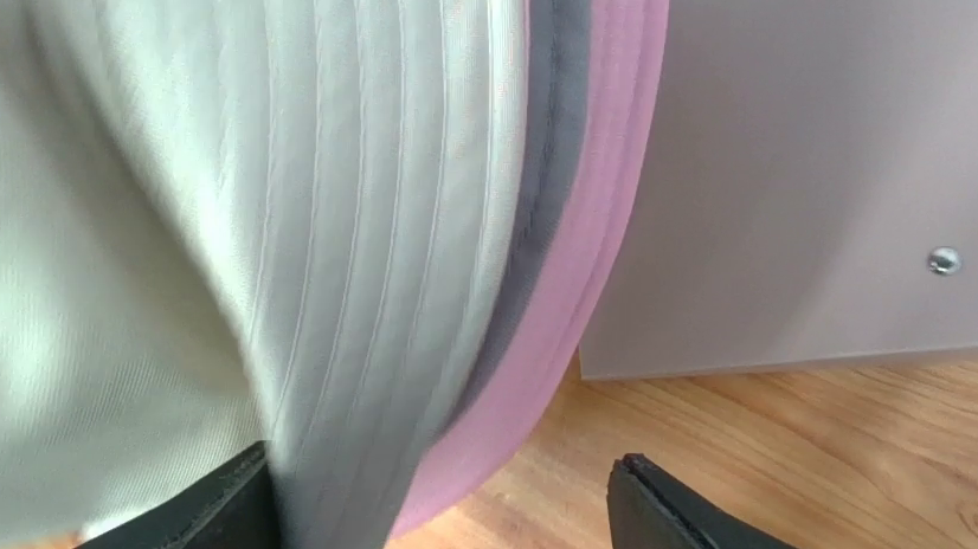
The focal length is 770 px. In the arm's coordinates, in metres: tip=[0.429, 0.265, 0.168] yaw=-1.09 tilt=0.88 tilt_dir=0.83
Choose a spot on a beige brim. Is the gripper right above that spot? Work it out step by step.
Beige brim: pixel (330, 486)
Spot straight below the gripper: (452, 463)
Error right in the picture ≈ -0.013 m
Error up in the picture ≈ -0.001 m
Picture right, in the arm's axes = (cos(yaw), sin(yaw)) = (cos(-1.09), sin(-1.09)) = (0.462, -0.887)
Picture up, in the arm's axes = (-sin(yaw), cos(yaw)) = (0.887, 0.462)
Move = error right × picture right + error up × picture up = -0.013 × (0.462, -0.887) + (-0.001) × (0.887, 0.462) = (-0.007, 0.011) m
Target = tip + move = (0.429, 0.265) + (-0.007, 0.011) = (0.422, 0.276) m
Length of the move = √((-0.007)² + 0.011²) = 0.013 m
Lined up (within 0.02 m)? 0.013 < 0.02, so yes
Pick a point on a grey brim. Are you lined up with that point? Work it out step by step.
Grey brim: pixel (535, 254)
Spot straight below the gripper: (452, 463)
Error right in the picture ≈ 0.022 m
Error up in the picture ≈ 0.038 m
Picture right, in the arm's axes = (cos(yaw), sin(yaw)) = (cos(-1.09), sin(-1.09)) = (0.462, -0.887)
Picture up, in the arm's axes = (-sin(yaw), cos(yaw)) = (0.887, 0.462)
Move = error right × picture right + error up × picture up = 0.022 × (0.462, -0.887) + 0.038 × (0.887, 0.462) = (0.044, -0.002) m
Target = tip + move = (0.429, 0.265) + (0.044, -0.002) = (0.473, 0.263) m
Length of the move = √(0.044² + (-0.002)²) = 0.044 m
Lined up (within 0.02 m)? 0.044 ≥ 0.02, so no
